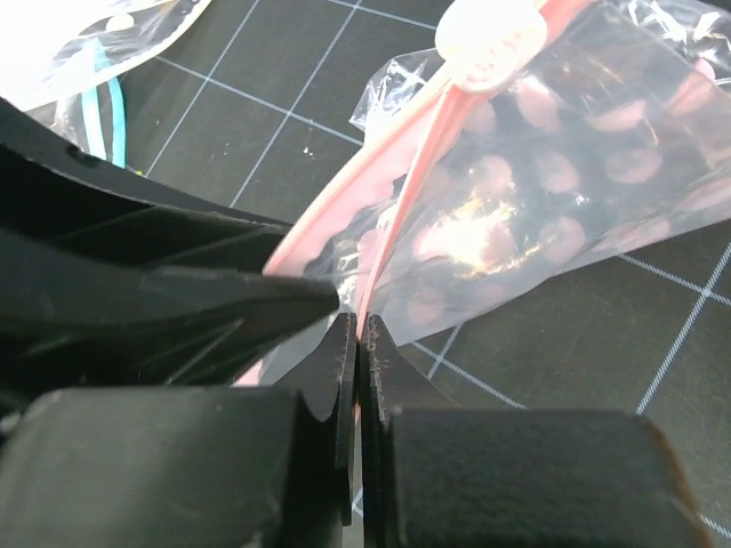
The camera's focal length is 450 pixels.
> Find any bag. Give the pixel, then the depth in cm. It may not be in the frame, in which case answer 'skip'.
x=548, y=217, 27 cm
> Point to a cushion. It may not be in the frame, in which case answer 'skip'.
skip
